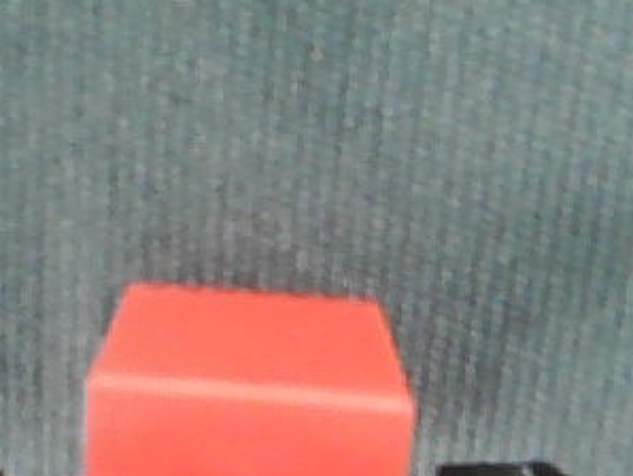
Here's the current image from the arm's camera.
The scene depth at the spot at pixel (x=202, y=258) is 0.133 meters.
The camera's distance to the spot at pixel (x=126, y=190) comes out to 0.131 meters.
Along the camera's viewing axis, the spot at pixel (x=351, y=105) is 0.129 meters out.
